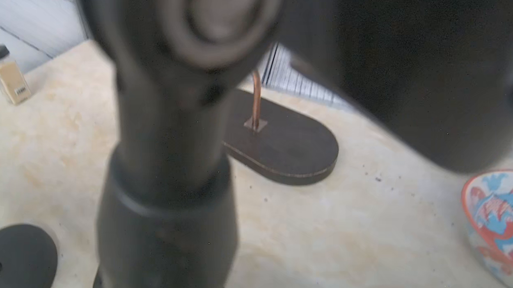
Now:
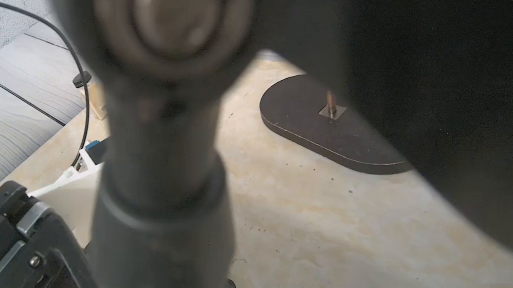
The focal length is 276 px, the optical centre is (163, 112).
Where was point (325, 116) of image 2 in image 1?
[249, 128]
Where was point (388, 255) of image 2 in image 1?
[295, 260]
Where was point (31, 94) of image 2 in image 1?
out of view
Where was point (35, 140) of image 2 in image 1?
out of view
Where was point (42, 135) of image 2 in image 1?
out of view
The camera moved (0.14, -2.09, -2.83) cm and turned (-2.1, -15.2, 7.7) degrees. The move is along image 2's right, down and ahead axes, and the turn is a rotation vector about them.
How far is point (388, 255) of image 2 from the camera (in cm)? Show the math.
In image 1: (295, 260)
Lens distortion: small, but non-square pixels can throw off triangulation
Depth by eye ≈ 26.0 cm
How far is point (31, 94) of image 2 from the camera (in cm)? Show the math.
In image 1: out of view, so can't triangulate
Depth by eye ≈ 66.5 cm
